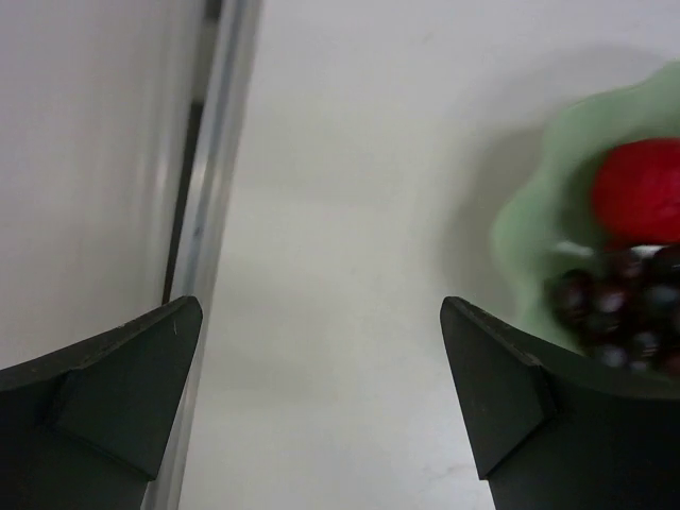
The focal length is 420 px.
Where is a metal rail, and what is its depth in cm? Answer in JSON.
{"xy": [207, 213], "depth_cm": 31.1}
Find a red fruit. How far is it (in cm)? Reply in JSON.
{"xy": [638, 191], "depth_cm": 23.4}
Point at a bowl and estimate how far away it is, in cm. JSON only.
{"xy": [528, 228], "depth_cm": 26.9}
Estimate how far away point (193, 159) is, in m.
0.309
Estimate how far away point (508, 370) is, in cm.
9.3
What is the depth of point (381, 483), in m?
0.310
